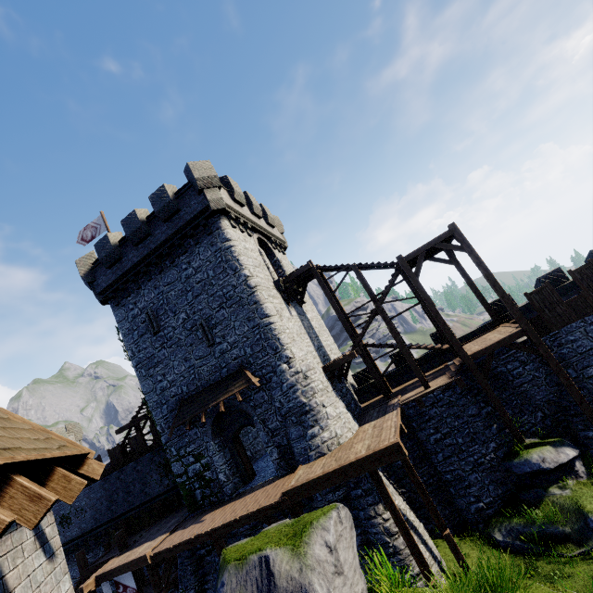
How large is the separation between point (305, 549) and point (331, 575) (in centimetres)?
44

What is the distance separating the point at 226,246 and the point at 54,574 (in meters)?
14.2

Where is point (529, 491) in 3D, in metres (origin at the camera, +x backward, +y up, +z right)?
(-12.62, -8.30, 9.92)

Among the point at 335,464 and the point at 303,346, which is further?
the point at 303,346

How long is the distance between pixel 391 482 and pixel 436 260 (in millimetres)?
12860

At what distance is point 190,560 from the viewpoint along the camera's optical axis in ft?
50.0

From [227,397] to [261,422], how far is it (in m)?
2.16

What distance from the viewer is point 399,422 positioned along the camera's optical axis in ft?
41.3

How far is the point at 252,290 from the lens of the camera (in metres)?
16.0

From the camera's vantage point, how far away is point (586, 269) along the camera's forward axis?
46.2 feet

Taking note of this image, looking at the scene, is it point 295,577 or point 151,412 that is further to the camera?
point 151,412

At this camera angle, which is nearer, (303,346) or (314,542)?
(314,542)

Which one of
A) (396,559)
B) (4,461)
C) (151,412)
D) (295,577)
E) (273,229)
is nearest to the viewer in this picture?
(4,461)

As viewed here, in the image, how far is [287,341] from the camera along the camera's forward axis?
1548 cm

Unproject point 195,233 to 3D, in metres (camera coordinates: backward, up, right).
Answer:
(-17.48, 3.74, -5.98)

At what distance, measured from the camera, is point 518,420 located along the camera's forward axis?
13859mm

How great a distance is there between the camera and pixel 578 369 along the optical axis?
13953 millimetres

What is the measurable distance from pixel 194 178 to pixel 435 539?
2150 cm

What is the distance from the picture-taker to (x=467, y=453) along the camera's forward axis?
1396cm

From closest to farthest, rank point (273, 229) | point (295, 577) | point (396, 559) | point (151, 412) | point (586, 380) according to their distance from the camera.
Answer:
1. point (295, 577)
2. point (396, 559)
3. point (586, 380)
4. point (151, 412)
5. point (273, 229)

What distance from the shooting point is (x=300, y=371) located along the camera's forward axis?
585 inches

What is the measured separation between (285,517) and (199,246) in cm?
1475

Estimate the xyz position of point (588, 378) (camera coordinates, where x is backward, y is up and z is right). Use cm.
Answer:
(-1380, -382, 1361)
